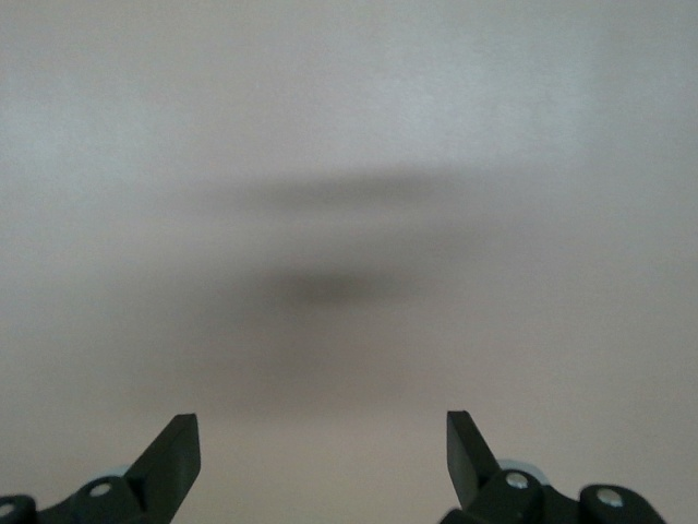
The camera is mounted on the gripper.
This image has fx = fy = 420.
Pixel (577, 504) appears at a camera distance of 10 centimeters.
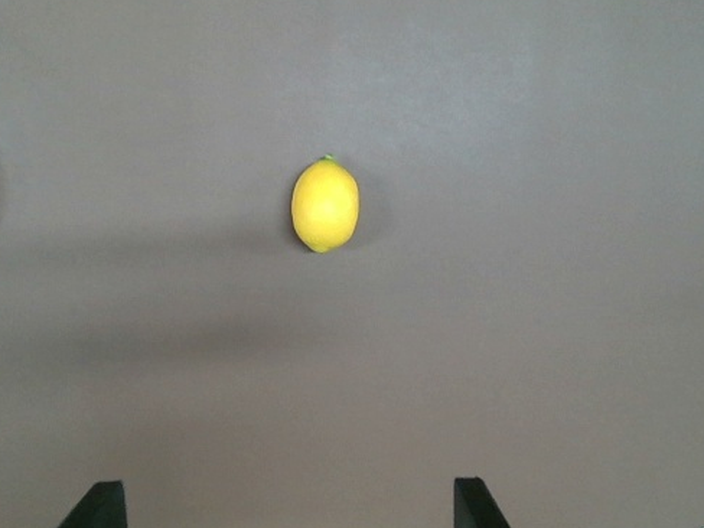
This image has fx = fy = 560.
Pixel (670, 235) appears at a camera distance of 60 centimeters.
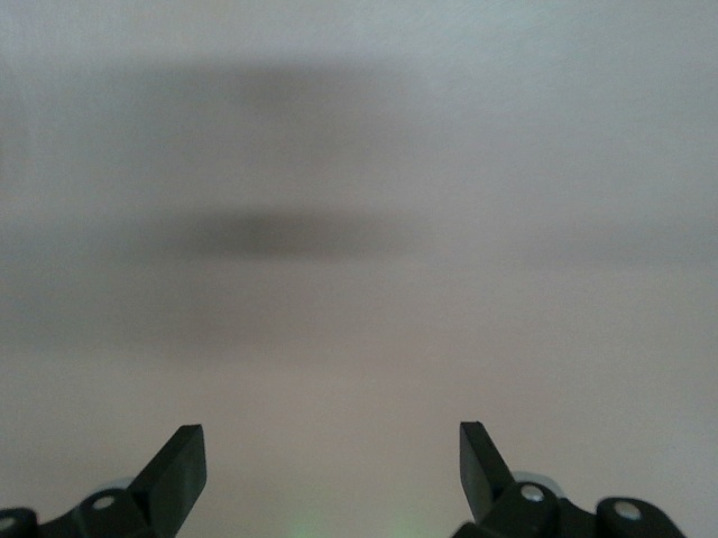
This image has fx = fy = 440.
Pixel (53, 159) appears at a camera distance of 33 centimeters.
